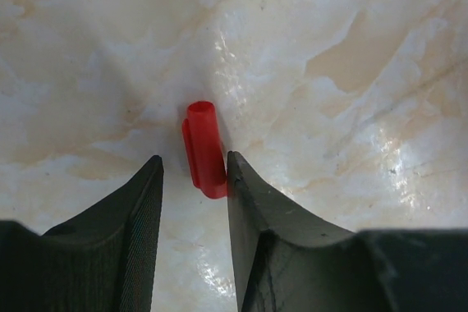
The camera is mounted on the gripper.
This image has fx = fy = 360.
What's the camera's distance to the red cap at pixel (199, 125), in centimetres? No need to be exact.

14cm.

